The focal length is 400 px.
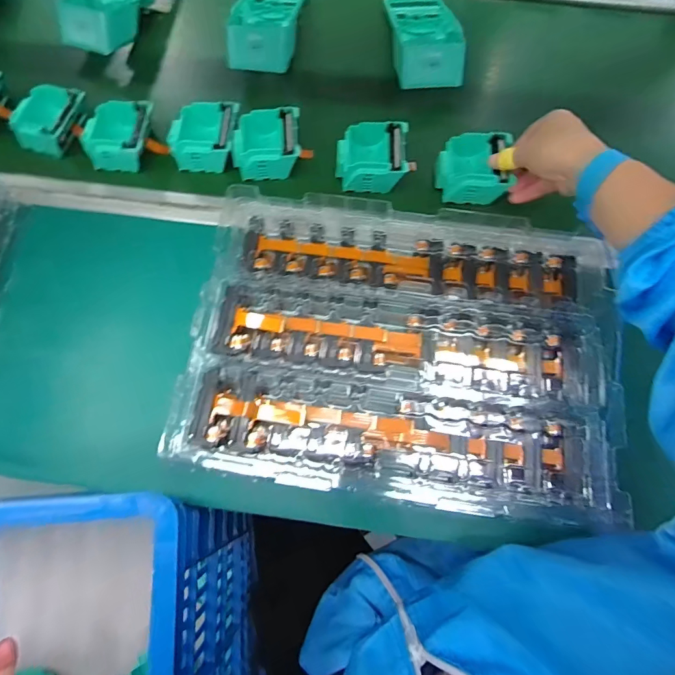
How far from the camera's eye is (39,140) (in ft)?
1.619

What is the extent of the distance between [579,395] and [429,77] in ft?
1.426

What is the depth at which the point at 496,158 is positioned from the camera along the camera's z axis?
0.459 m

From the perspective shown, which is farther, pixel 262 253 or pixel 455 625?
pixel 262 253

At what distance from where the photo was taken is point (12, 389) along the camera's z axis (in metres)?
0.454

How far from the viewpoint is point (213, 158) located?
1.581 feet

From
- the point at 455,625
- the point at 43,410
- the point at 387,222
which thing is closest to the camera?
the point at 455,625

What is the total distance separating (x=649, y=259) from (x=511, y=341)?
0.412 feet

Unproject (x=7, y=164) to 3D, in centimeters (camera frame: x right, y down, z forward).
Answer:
(-46.0, -24.1, 56.1)

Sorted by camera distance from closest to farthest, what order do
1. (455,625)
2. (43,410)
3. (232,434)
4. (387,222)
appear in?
(455,625) < (232,434) < (387,222) < (43,410)

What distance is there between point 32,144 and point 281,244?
0.362m

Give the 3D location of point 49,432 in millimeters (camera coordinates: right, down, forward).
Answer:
(-344, 113, 480)

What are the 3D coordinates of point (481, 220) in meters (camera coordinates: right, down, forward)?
(0.147, -0.120, 0.410)

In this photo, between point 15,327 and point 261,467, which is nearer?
point 261,467

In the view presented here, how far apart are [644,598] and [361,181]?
440 millimetres

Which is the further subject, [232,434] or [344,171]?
[344,171]

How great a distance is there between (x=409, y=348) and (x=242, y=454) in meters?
0.179

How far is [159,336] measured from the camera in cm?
53.7

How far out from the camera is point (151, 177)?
509mm

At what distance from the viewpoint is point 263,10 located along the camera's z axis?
0.580 m

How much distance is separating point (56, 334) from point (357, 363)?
0.368m

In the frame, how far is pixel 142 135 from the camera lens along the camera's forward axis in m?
0.483

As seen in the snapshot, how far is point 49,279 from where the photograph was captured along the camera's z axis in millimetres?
474
